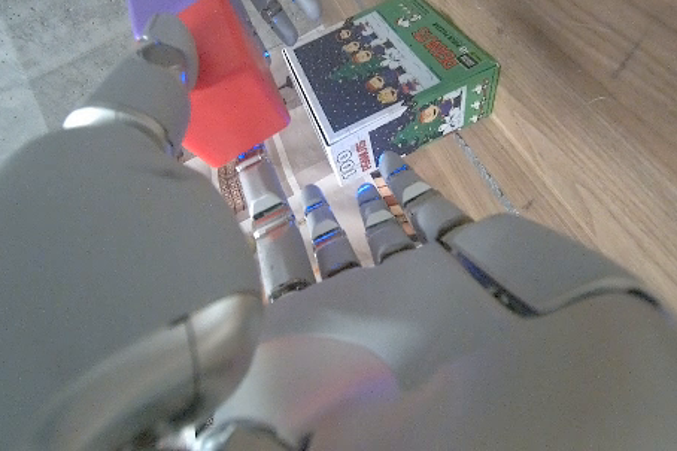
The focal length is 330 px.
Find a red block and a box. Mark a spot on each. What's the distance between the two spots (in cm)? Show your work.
Red block: at (239, 109), depth ~ 12.9 cm
Box: at (394, 75), depth ~ 28.9 cm
Offset in the image plane ~ 10.8 cm
Depth offset = 28.9 - 12.9 = 16.0 cm
Distance = sqrt(offset in the image plane**2 + depth offset**2) = sqrt(10.8**2 + 16.0**2) = 19.3 cm
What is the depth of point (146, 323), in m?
0.038
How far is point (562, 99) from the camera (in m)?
0.221
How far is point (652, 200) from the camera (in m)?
0.189
